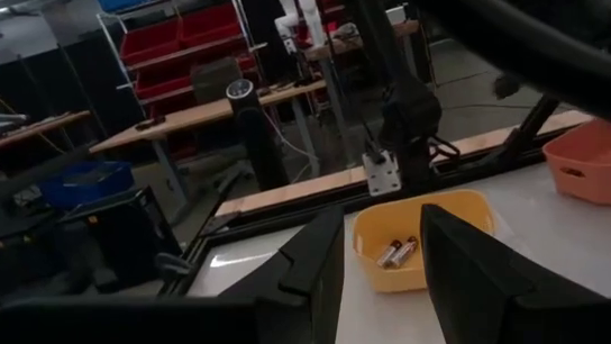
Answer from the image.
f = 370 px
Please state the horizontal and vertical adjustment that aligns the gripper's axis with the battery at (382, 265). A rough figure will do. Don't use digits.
Right one inch / down eight inches.
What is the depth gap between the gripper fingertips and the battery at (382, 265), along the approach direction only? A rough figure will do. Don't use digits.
Ten inches.
